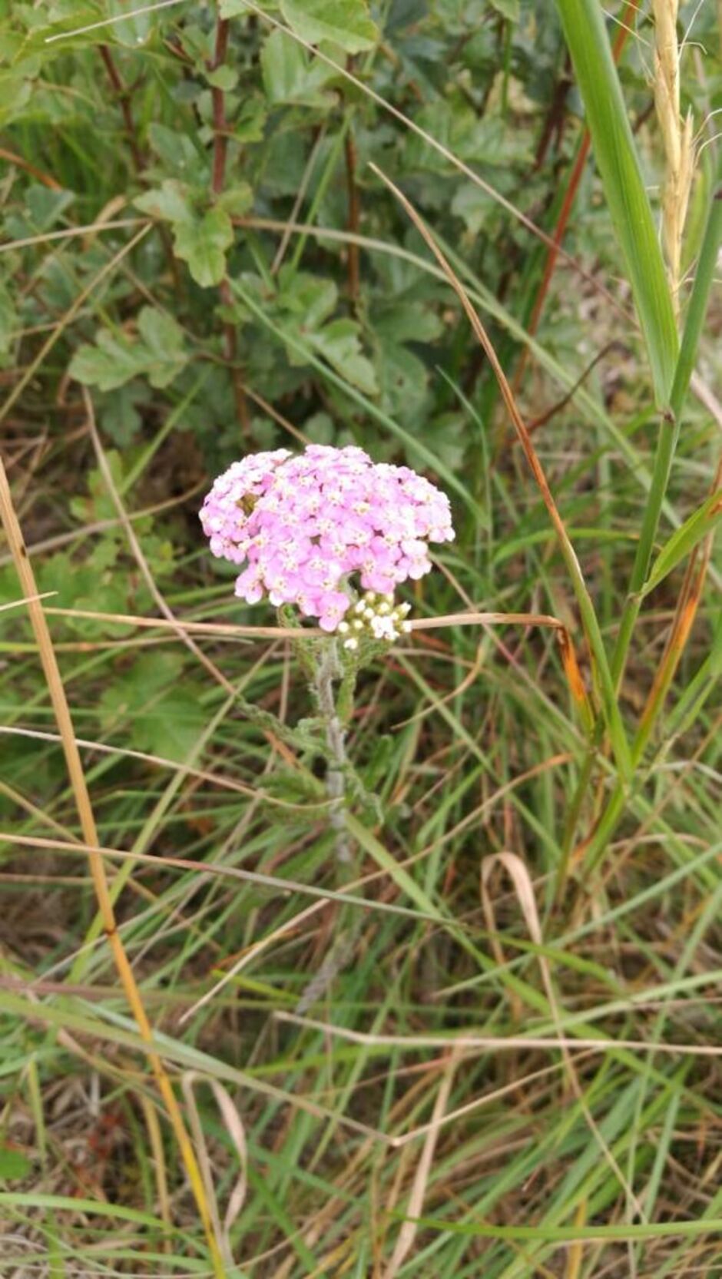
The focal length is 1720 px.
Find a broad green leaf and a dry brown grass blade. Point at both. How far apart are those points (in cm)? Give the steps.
Broad green leaf: pixel (133, 355), depth ≈ 59.6 cm
Dry brown grass blade: pixel (152, 582), depth ≈ 58.1 cm
Difference across the image ≈ 8.0 cm
Depth difference = 59.6 − 58.1 = 1.5 cm
Distance = √(difference across the image² + depth difference²) = √(8.0² + 1.5²) = 8.1 cm
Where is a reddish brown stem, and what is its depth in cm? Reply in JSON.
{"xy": [216, 190], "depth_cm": 56.1}
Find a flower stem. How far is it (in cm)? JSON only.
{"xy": [335, 744], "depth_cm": 49.6}
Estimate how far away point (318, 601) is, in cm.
44.6
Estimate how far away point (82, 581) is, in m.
0.60
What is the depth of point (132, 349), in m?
0.60
